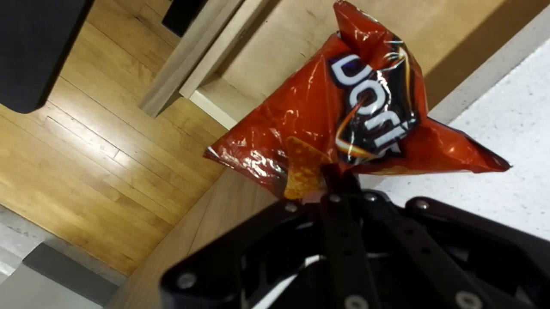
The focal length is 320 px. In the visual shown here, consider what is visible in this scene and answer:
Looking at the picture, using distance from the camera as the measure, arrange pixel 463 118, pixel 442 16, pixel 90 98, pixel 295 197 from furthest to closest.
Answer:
pixel 90 98 → pixel 442 16 → pixel 463 118 → pixel 295 197

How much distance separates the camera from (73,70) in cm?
122.8

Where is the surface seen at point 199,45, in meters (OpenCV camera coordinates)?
(-0.068, -0.096, 0.276)

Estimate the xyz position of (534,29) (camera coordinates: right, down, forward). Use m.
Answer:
(0.188, -0.091, 0.230)

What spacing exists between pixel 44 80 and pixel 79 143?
1.208 meters

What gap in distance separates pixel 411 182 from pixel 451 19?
205 mm

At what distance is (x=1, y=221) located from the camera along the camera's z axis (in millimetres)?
1554

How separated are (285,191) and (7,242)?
203.6cm

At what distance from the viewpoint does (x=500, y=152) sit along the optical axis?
25.2 cm

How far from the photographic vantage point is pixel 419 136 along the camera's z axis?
0.148 meters

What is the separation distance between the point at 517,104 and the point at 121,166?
146.3 centimetres

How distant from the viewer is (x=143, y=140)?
1350 millimetres

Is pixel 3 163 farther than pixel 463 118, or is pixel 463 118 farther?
pixel 3 163

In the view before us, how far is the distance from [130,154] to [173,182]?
0.720 feet

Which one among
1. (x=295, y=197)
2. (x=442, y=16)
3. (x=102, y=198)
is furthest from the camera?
(x=102, y=198)

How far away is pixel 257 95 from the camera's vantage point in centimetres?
39.2

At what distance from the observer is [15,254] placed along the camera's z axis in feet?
5.401

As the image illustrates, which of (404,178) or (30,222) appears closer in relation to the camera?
(404,178)

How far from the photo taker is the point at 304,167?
0.168m

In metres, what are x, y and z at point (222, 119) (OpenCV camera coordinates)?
(-0.056, -0.036, 0.326)

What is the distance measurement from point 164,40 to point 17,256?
1.430 m

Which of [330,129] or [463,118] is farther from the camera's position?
[463,118]

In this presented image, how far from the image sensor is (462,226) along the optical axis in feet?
0.353
